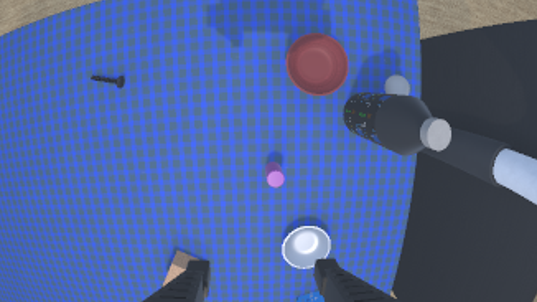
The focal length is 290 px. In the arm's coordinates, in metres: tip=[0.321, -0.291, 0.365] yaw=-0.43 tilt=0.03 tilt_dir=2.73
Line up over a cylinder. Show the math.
Cylinder: at (274, 174)
Going straight down, the gripper lands at: (253, 142)
Error right in the picture ~ 0.028 m
Error up in the picture ~ -0.034 m
Picture right, in the arm's axes = (cos(yaw), sin(yaw)) = (cos(-0.43), sin(-0.43)) = (0.909, -0.417)
Picture up, in the arm's axes = (-sin(yaw), cos(yaw)) = (0.417, 0.909)
Move = error right * picture right + error up * picture up = 0.028 * (0.909, -0.417) + (-0.034) * (0.417, 0.909) = (0.011, -0.043) m
Goal = tip + move = (0.321, -0.291) + (0.011, -0.043) = (0.332, -0.334) m
Length of the move = sqrt(0.011**2 + (-0.043)**2) = 0.044 m
Lined up to begin with (within 0.02 m)? 0.044 >= 0.02, so no
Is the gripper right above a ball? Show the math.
Ball: at (397, 86)
Going straight down, the gripper lands at: (253, 142)
Error right in the picture ~ 0.209 m
Error up in the picture ~ 0.098 m
Picture right, in the arm's axes = (cos(yaw), sin(yaw)) = (cos(-0.43), sin(-0.43)) = (0.909, -0.417)
Picture up, in the arm's axes = (-sin(yaw), cos(yaw)) = (0.417, 0.909)
Move = error right * picture right + error up * picture up = 0.209 * (0.909, -0.417) + 0.098 * (0.417, 0.909) = (0.231, 0.002) m
Goal = tip + move = (0.321, -0.291) + (0.231, 0.002) = (0.552, -0.289) m
Length of the move = sqrt(0.231**2 + 0.002**2) = 0.231 m
Lined up (within 0.02 m)? 0.231 >= 0.02, so no
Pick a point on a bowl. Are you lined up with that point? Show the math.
Bowl: at (317, 65)
Going straight down, the gripper lands at: (253, 142)
Error right in the picture ~ 0.093 m
Error up in the picture ~ 0.119 m
Picture right, in the arm's axes = (cos(yaw), sin(yaw)) = (cos(-0.43), sin(-0.43)) = (0.909, -0.417)
Picture up, in the arm's axes = (-sin(yaw), cos(yaw)) = (0.417, 0.909)
Move = error right * picture right + error up * picture up = 0.093 * (0.909, -0.417) + 0.119 * (0.417, 0.909) = (0.134, 0.069) m
Goal = tip + move = (0.321, -0.291) + (0.134, 0.069) = (0.455, -0.222) m
Length of the move = sqrt(0.134**2 + 0.069**2) = 0.151 m
Lined up (within 0.02 m)? 0.151 >= 0.02, so no
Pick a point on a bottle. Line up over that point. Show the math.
Bottle: at (396, 122)
Going straight down, the gripper lands at: (253, 142)
Error right in the picture ~ 0.146 m
Error up in the picture ~ 0.054 m
Picture right, in the arm's axes = (cos(yaw), sin(yaw)) = (cos(-0.43), sin(-0.43)) = (0.909, -0.417)
Picture up, in the arm's axes = (-sin(yaw), cos(yaw)) = (0.417, 0.909)
Move = error right * picture right + error up * picture up = 0.146 * (0.909, -0.417) + 0.054 * (0.417, 0.909) = (0.155, -0.012) m
Goal = tip + move = (0.321, -0.291) + (0.155, -0.012) = (0.476, -0.303) m
Length of the move = sqrt(0.155**2 + (-0.012)**2) = 0.155 m
Lined up to begin with (within 0.02 m)? 0.155 >= 0.02, so no
